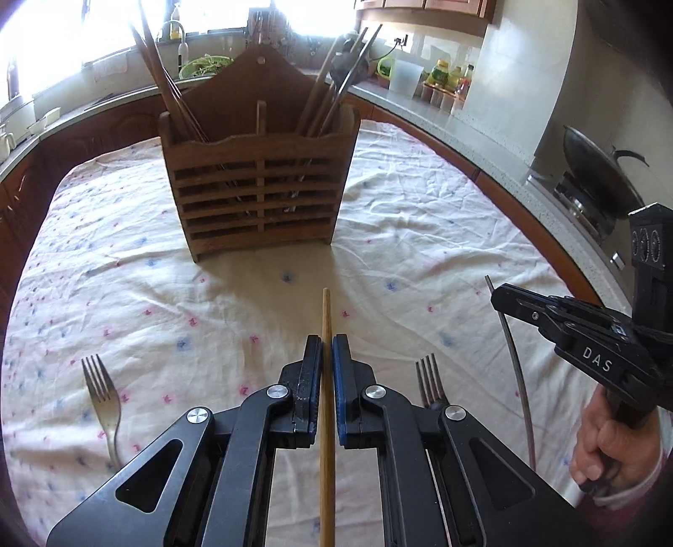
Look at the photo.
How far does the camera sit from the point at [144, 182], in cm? Depth: 29.8 cm.
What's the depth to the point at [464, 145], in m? About 0.489 m from the camera.
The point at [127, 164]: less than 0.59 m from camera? Yes.
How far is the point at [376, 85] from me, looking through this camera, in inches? It's about 36.4 in away.
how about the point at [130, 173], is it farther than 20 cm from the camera Yes.
